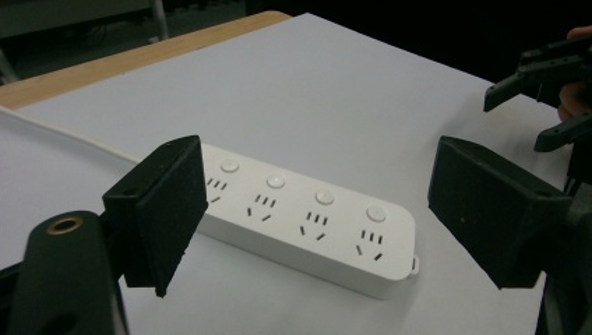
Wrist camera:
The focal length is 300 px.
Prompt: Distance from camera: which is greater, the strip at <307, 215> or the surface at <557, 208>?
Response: Looks like the strip at <307, 215>.

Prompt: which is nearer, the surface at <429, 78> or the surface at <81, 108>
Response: The surface at <81, 108> is the nearer one.

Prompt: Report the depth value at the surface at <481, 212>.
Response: It's about 82mm away.

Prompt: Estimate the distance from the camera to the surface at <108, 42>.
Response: Estimated at 1913mm.

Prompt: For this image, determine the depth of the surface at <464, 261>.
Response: Roughly 249mm.

